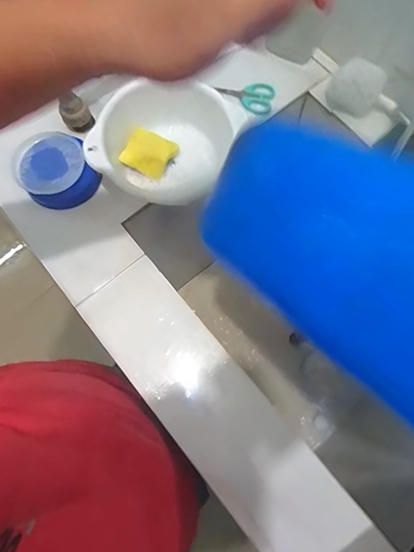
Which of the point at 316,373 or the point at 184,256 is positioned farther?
the point at 316,373

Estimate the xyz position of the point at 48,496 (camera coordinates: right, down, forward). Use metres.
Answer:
(-0.113, 0.157, 0.248)

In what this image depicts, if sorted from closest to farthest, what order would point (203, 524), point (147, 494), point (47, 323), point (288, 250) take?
1. point (147, 494)
2. point (288, 250)
3. point (203, 524)
4. point (47, 323)

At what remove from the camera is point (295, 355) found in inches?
34.40

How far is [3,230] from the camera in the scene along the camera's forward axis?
5.133ft

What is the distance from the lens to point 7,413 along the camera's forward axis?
0.293 m

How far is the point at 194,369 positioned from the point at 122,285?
16.4cm

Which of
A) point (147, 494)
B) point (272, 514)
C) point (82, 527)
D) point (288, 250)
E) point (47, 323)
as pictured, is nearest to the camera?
point (82, 527)

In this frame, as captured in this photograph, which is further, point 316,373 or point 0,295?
point 0,295

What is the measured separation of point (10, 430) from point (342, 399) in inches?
29.38

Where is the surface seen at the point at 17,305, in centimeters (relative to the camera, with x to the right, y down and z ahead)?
(-76.6, 12.1, 141.0)

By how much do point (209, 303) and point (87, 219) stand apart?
0.459 metres

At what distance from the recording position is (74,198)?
1.788 feet

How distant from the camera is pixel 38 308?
140.1cm

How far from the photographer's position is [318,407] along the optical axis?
2.777 ft

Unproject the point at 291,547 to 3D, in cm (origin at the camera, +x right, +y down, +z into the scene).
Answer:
(10.6, 34.3, 44.1)

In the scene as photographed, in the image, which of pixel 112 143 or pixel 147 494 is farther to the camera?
pixel 112 143

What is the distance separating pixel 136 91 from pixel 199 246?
275 millimetres

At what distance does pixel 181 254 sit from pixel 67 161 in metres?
0.246

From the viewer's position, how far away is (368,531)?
0.428 m

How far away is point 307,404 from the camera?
0.857 m

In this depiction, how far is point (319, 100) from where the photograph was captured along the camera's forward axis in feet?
2.062

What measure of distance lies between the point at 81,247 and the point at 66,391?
245 millimetres
